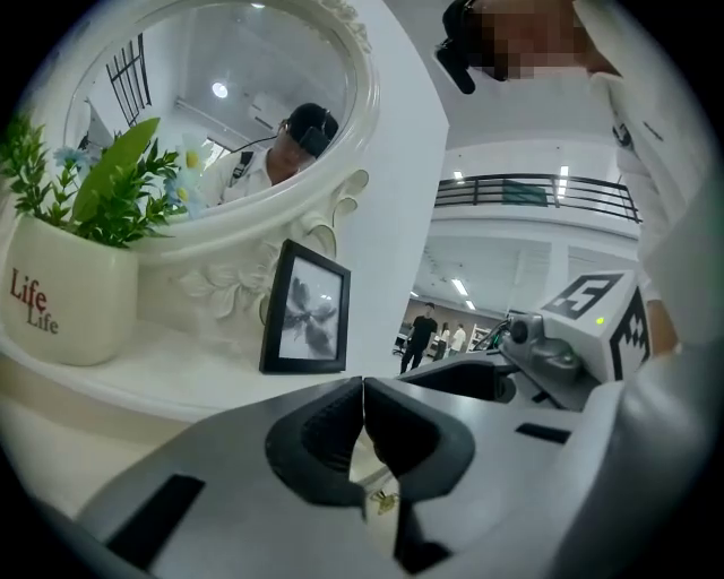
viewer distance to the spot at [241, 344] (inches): 7.4
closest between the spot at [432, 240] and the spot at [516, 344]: spot at [516, 344]
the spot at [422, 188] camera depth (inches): 20.6
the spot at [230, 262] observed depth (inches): 6.8
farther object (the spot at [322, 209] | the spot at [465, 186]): spot at [465, 186]
